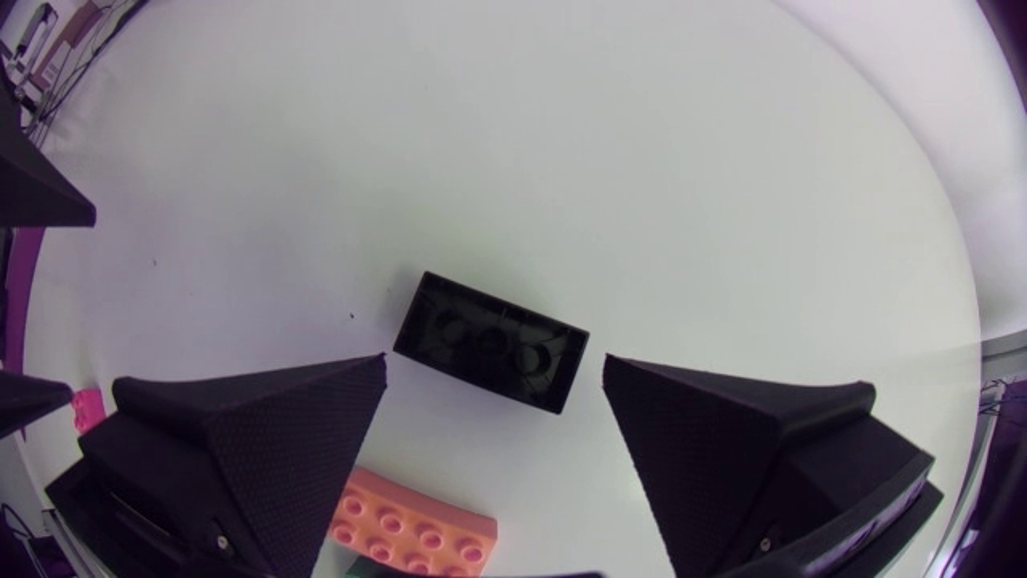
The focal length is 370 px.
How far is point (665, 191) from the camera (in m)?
0.165
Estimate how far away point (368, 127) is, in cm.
17.1
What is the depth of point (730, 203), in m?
0.165
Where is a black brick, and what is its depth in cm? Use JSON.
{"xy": [490, 341], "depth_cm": 12.6}
